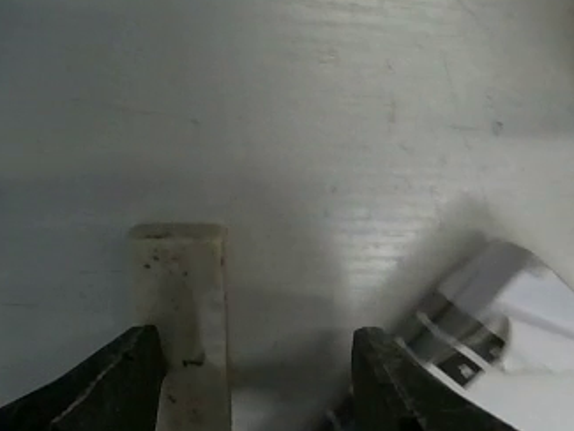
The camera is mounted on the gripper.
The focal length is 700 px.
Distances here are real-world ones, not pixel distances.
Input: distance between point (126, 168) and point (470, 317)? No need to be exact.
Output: 3 inches
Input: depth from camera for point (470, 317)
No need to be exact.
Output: 6 inches
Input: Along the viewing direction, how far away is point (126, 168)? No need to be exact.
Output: 6 inches
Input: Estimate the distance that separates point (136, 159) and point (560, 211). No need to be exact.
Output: 4 inches
